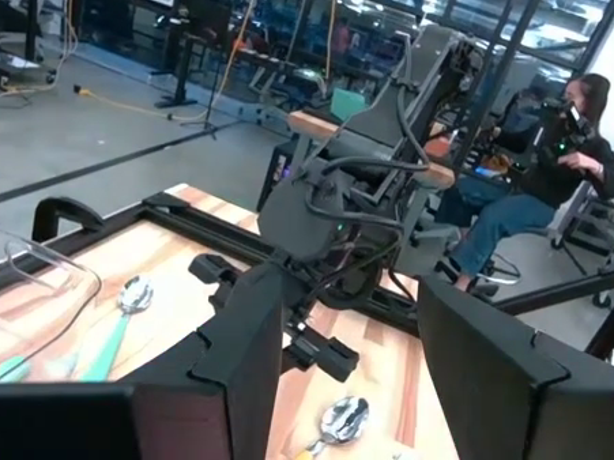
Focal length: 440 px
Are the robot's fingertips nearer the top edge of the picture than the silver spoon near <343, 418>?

Yes.

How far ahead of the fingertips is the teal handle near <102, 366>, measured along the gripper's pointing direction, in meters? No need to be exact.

About 0.26 meters.

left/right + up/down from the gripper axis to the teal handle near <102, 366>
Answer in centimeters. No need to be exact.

It's 22 centimeters to the left and 23 centimeters down.

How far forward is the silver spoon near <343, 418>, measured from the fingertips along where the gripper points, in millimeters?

About 269 millimeters along the axis.

